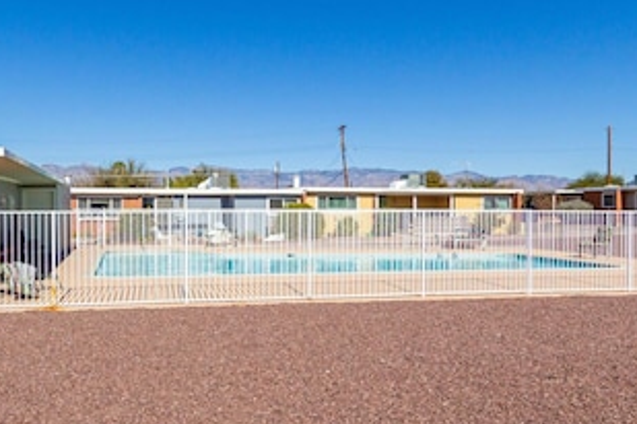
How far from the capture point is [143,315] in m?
8.83

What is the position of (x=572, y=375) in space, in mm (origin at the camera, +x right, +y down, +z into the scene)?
(2294, 1521, 6030)

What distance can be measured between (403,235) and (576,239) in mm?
5484

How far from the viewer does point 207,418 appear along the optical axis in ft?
14.5

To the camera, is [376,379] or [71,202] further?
[71,202]

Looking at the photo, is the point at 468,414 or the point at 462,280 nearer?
the point at 468,414

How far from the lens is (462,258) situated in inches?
614

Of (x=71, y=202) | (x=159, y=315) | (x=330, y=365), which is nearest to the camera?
(x=330, y=365)

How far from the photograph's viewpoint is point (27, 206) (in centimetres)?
2202

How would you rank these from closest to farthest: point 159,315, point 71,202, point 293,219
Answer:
point 159,315, point 293,219, point 71,202

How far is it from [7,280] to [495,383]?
349 inches

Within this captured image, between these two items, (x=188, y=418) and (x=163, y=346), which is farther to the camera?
(x=163, y=346)

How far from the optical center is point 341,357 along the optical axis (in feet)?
21.5

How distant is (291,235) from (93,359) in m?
6.99

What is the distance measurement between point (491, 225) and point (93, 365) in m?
10.3

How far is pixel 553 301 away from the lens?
1101 centimetres

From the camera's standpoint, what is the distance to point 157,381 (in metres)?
5.38

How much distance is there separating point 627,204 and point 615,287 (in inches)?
1191

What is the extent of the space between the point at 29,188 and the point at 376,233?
14.6 meters

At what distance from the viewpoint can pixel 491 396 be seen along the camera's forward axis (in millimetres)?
5264

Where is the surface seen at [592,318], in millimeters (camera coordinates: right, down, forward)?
(3848, 1533, 9401)

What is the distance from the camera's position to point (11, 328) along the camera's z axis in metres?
7.71

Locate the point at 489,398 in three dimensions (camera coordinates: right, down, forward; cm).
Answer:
(135, 152, 520)
